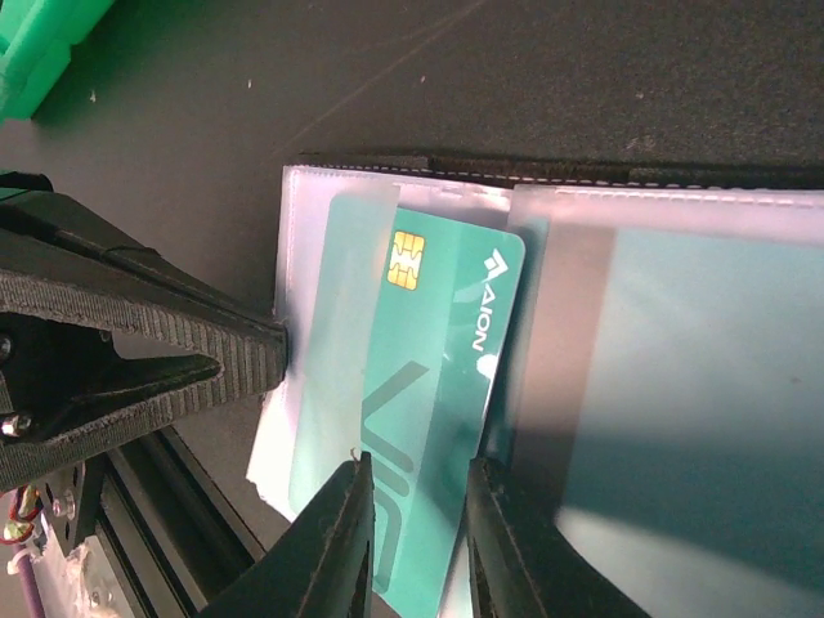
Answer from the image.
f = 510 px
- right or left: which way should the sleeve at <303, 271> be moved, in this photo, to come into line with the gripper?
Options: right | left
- right
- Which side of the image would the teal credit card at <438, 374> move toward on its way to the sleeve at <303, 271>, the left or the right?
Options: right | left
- left
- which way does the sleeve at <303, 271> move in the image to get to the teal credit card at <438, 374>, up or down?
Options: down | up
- down
